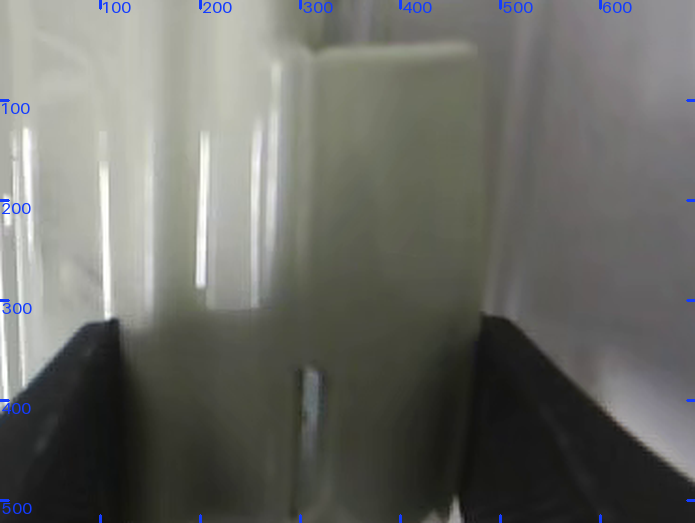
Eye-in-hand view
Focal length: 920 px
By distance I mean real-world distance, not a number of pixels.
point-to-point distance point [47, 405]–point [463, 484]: 51 millimeters.
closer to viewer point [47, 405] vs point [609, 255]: Point [47, 405].
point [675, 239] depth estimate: 119 millimeters.
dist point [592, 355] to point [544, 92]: 38 millimeters.
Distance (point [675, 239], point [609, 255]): 11 millimeters.
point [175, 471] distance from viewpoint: 99 millimeters.
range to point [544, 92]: 133 millimeters.
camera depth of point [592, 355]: 134 millimeters.
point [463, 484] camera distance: 115 millimeters.
